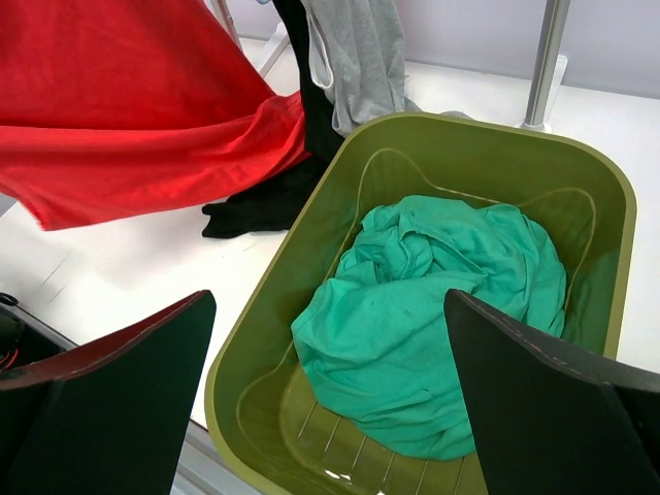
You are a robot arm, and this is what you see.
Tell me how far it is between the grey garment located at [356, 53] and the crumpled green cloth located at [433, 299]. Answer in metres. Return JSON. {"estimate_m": 0.33}
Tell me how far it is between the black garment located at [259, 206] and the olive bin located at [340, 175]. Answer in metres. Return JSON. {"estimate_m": 0.20}
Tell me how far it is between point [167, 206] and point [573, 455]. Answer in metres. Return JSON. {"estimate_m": 0.50}
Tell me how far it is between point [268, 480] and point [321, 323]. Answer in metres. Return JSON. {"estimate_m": 0.16}
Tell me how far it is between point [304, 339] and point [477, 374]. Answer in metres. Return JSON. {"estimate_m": 0.29}
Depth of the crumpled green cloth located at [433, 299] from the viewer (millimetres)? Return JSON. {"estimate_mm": 377}
